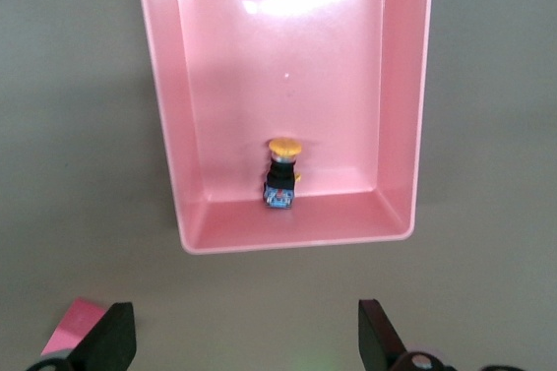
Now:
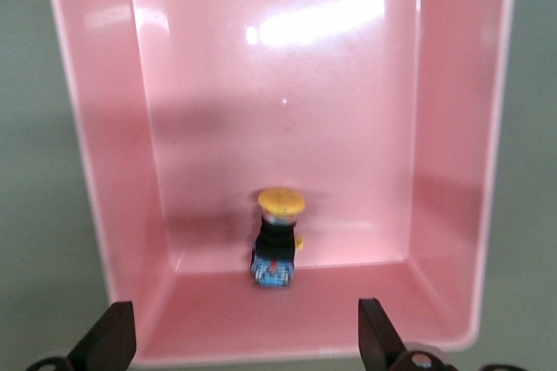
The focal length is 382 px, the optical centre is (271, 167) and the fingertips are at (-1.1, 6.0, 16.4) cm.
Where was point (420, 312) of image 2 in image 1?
[381, 221]
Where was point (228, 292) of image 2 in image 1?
[247, 212]
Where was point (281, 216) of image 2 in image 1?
[285, 157]
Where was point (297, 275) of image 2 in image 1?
[296, 200]
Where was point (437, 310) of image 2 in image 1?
[392, 219]
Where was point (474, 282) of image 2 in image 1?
[412, 196]
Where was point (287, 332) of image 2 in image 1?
[290, 232]
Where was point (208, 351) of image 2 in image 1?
[237, 245]
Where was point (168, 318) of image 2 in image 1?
[208, 228]
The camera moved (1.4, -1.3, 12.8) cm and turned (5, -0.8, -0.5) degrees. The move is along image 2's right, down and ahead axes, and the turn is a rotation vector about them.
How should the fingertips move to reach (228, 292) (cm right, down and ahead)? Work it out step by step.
In image 1: (247, 212)
Lens distortion: small
Without the rotation = (247, 212) rotated by (-5, 0.8, 0.5) degrees = (252, 246)
Parallax in y = 246 - 292 = -46 px
Pixels from centre = 246 - 167 = 79 px
Depth = (focal length · move down - pixels from centre · move ahead) / parallax = (382 · (-1.3) - 79 · 12.8) / (-46) = (-496.6 - 1011.2) / (-46) = -1507.8 / (-46) = 32.8 cm
Right of the camera = (x - centre x) · depth / focal length = (228 - 271) · 32.8 / 382 = -3.7 cm
Down from the camera = (y - centre y) · depth / focal length = (292 - 167) · 32.8 / 382 = 10.7 cm
From the fingertips = (right, down, depth) - fingertips = (-3.7, 10.7, 32.8) - (-1.1, 6.0, 16.4) = (-2.6, 4.7, 16.4) cm
If I closed now, would that point be between the fingertips? no
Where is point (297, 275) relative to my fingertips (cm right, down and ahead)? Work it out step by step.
In image 1: (296, 200)
Lens distortion: small
Without the rotation = (296, 200) rotated by (-5, 0.8, 0.5) degrees = (301, 234)
Parallax in y = 234 - 275 = -41 px
Pixels from centre = 234 - 167 = 67 px
Depth = (focal length · move down - pixels from centre · move ahead) / parallax = (382 · (-1.3) - 67 · 12.8) / (-41) = (-496.6 - 857.6) / (-41) = -1354.2 / (-41) = 33.0 cm
Right of the camera = (x - centre x) · depth / focal length = (297 - 271) · 33.0 / 382 = 2.2 cm
Down from the camera = (y - centre y) · depth / focal length = (275 - 167) · 33.0 / 382 = 9.3 cm
From the fingertips = (right, down, depth) - fingertips = (2.2, 9.3, 33.0) - (-1.1, 6.0, 16.4) = (3.3, 3.3, 16.6) cm
If I closed now, would that point be between the fingertips? no
